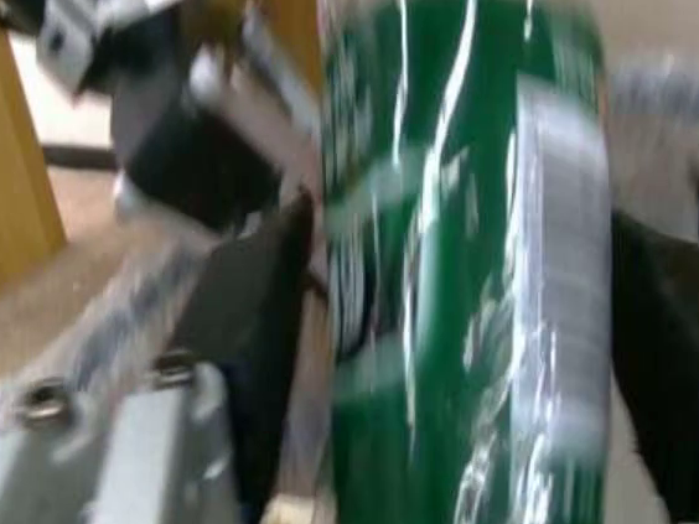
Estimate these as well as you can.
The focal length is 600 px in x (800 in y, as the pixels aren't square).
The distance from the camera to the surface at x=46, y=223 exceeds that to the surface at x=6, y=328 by 6 in.
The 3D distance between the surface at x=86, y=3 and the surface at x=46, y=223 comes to 43 in.
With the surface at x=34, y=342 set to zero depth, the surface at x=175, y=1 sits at -30 in.
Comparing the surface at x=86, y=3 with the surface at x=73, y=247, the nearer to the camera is the surface at x=86, y=3.
